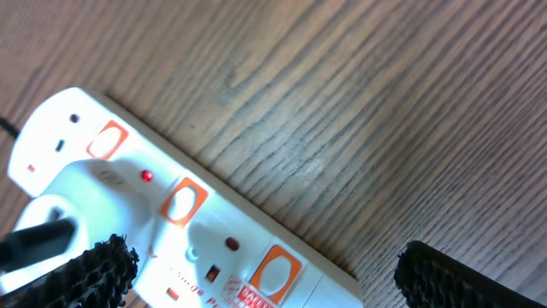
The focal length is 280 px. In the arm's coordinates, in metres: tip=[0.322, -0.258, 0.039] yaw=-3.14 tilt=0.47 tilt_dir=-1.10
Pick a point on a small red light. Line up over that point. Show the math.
Small red light: at (147, 176)
Spot straight below the gripper: (292, 219)
Gap right in the image: about -0.069 m
Gap up in the image: about 0.023 m
Image right, in the arm's axes = (cos(yaw), sin(yaw)) = (cos(-3.14), sin(-3.14)) = (-1.000, -0.002)
Image up, in the arm's axes = (-sin(yaw), cos(yaw)) = (0.002, -1.000)
Move = gap right * image right + gap up * image up = -0.069 * (-1.000, -0.002) + 0.023 * (0.002, -1.000) = (0.069, -0.023) m
New position = tip + move = (0.322, -0.258) + (0.069, -0.023) = (0.391, -0.281) m
Length of the move = sqrt(0.069^2 + (-0.023)^2) = 0.073 m
Already lined up (within 0.02 m)? 0.073 >= 0.02, so no
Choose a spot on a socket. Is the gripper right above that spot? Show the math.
Socket: at (197, 231)
Spot straight below the gripper: (292, 219)
Gap right in the image: about -0.040 m
Gap up in the image: about -0.002 m
Image right, in the arm's axes = (cos(yaw), sin(yaw)) = (cos(-3.14), sin(-3.14)) = (-1.000, -0.002)
Image up, in the arm's axes = (-sin(yaw), cos(yaw)) = (0.002, -1.000)
Move = gap right * image right + gap up * image up = -0.040 * (-1.000, -0.002) + (-0.002) * (0.002, -1.000) = (0.040, 0.002) m
New position = tip + move = (0.322, -0.258) + (0.040, 0.002) = (0.362, -0.256) m
Length of the move = sqrt(0.040^2 + 0.002^2) = 0.040 m
Lined up (within 0.02 m)? 0.040 >= 0.02, so no
